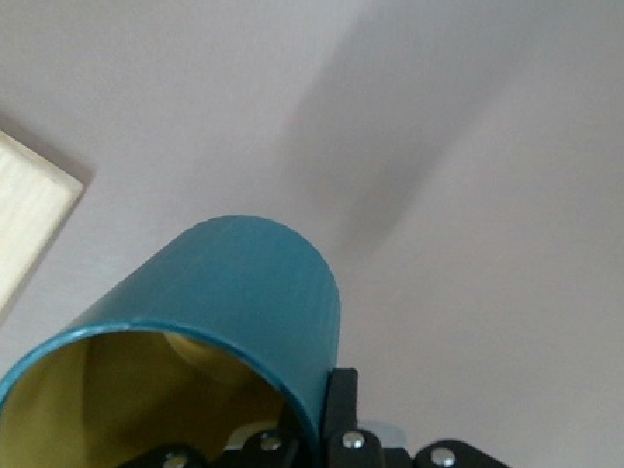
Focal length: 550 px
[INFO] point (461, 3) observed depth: 27.6 centimeters.
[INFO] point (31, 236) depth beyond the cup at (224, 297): 16.6 centimeters.
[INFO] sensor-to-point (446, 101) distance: 29.2 centimeters.
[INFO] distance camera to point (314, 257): 18.6 centimeters.
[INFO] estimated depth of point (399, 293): 32.6 centimeters.
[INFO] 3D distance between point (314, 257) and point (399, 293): 15.2 centimeters.
